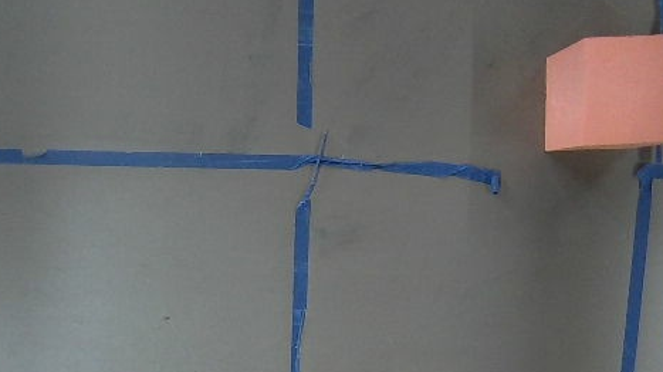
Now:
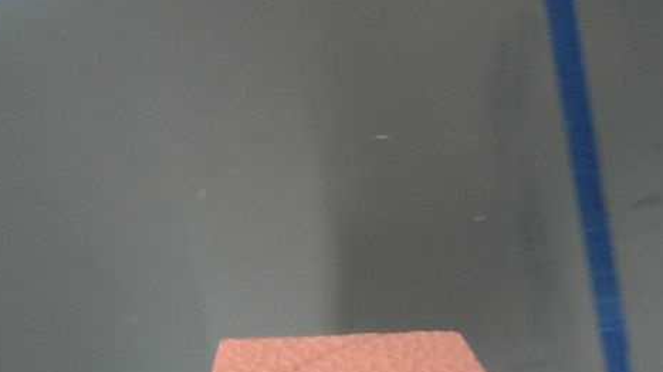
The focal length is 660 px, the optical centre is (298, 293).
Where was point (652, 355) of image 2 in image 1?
[321, 63]
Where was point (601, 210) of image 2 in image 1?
out of view
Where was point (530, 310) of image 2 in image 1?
[260, 22]
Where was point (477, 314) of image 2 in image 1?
[231, 17]
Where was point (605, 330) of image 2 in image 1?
[298, 43]
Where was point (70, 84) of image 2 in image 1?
out of view
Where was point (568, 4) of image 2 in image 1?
out of view
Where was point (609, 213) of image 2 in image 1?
out of view
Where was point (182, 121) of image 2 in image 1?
out of view
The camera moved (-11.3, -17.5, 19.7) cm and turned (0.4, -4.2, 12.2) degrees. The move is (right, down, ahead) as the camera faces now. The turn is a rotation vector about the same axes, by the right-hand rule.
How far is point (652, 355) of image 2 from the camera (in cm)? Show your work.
Same point in image 1: (321, 63)
Lens distortion: small
With the camera's turn undone = (321, 63) rotated by (-0.4, 4.2, -12.2) degrees = (320, 63)
Parallax in x = 320 - 652 = -332 px
Pixels from centre = 320 - 298 = 22 px
Depth = (focal length × move right - pixels from centre × move ahead) / parallax = (660 × (-11.3) - 22 × 19.7) / (-332) = (-7458 - 433.4) / (-332) = -7891.4 / (-332) = 23.8 cm
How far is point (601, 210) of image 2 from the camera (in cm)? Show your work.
Same point in image 1: out of view, so can't triangulate
Depth ≈ 23.2 cm
